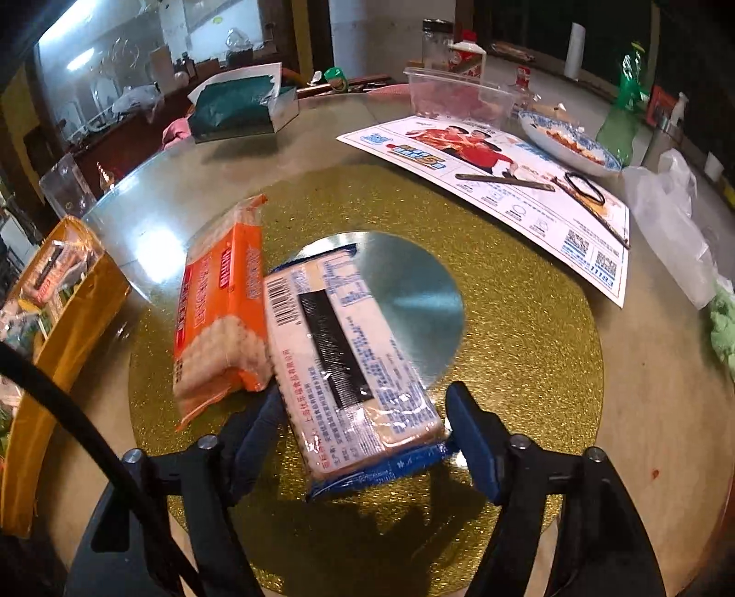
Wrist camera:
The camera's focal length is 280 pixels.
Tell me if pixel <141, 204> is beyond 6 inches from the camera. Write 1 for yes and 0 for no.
1
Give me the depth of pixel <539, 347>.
5.4 inches
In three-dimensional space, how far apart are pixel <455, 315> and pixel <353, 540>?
4.9 inches
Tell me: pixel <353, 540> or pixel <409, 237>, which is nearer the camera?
pixel <353, 540>
